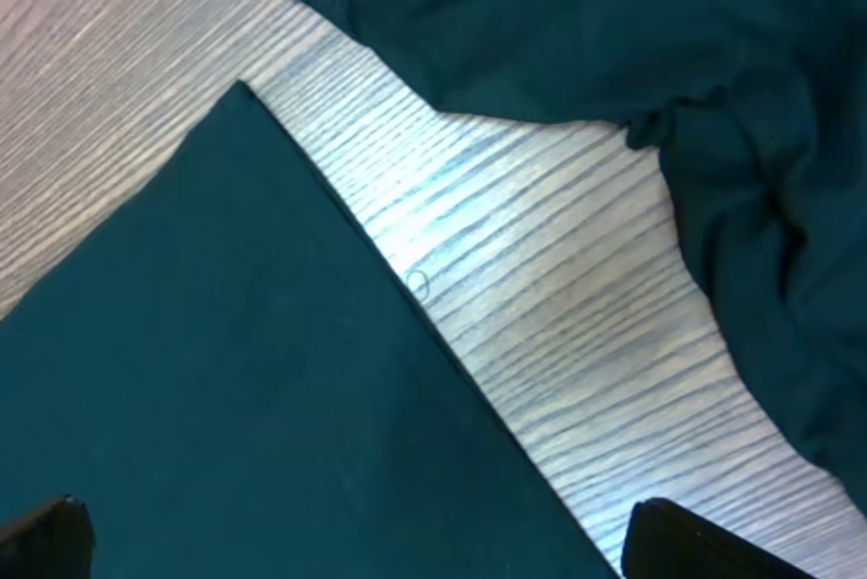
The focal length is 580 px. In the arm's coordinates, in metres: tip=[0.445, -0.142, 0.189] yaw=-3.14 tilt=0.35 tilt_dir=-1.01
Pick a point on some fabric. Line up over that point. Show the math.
Fabric: at (770, 87)
Where the gripper would land: (433, 338)
Error right in the image ≈ 0.129 m
Error up in the image ≈ 0.107 m
Image right, in the arm's axes = (cos(yaw), sin(yaw)) = (cos(-3.14), sin(-3.14)) = (-1.000, -0.002)
Image up, in the arm's axes = (-sin(yaw), cos(yaw)) = (0.002, -1.000)
Move = error right * image right + error up * image up = 0.129 * (-1.000, -0.002) + 0.107 * (0.002, -1.000) = (-0.129, -0.107) m
New position = tip + move = (0.445, -0.142) + (-0.129, -0.107) = (0.316, -0.249) m
Length of the move = sqrt((-0.129)^2 + (-0.107)^2) = 0.168 m
Lined up before moving (within 0.02 m)? 0.168 >= 0.02, so no
